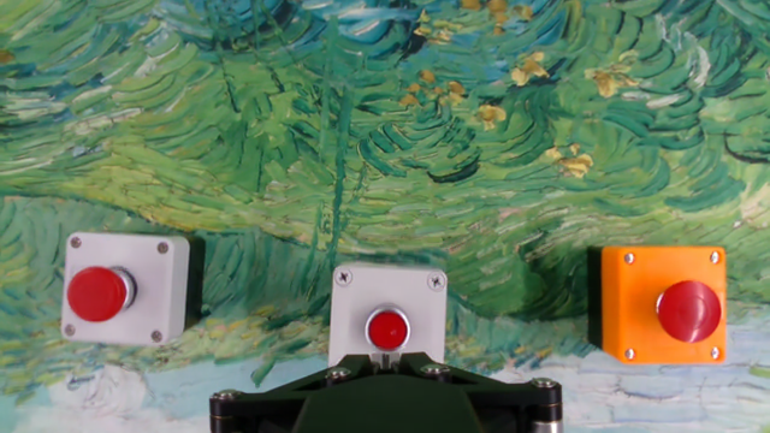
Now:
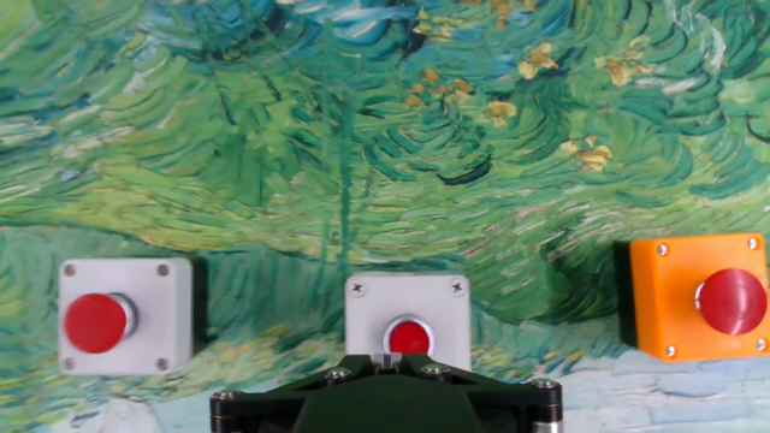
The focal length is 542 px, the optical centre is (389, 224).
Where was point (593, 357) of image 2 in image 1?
[561, 355]
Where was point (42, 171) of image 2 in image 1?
[54, 146]
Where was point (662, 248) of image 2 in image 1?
[629, 256]
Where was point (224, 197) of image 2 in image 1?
[224, 181]
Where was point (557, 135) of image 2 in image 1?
[543, 141]
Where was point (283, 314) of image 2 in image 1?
[273, 295]
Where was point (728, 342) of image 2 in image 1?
[684, 348]
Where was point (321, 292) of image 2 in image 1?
[310, 277]
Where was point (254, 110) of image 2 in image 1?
[258, 99]
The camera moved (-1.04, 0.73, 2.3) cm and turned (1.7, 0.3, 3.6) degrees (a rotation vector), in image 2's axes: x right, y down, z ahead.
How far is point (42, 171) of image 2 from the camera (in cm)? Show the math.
Match in image 1: (54, 146)
Lens distortion: small
With the camera's turn undone = (54, 146) rotated by (-1.7, -0.3, -3.6) degrees = (47, 183)
Parallax in y = 183 - 171 = 12 px
Pixels from centre = 183 - 224 = -41 px
Depth = (focal length * move down - pixels from centre * move ahead) / parallax = (542 * 0.73 - (-41) * 2.3) / 12 = (395.66 - (-94.3)) / 12 = 489.96 / 12 = 40.8 cm
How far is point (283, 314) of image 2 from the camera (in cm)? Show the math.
Match in image 1: (273, 295)
Lens distortion: small
With the camera's turn undone = (273, 295) rotated by (-1.7, -0.3, -3.6) degrees = (275, 319)
Parallax in x = 275 - 283 = -8 px, too small to triangulate
Estimated depth ≈ 40.5 cm
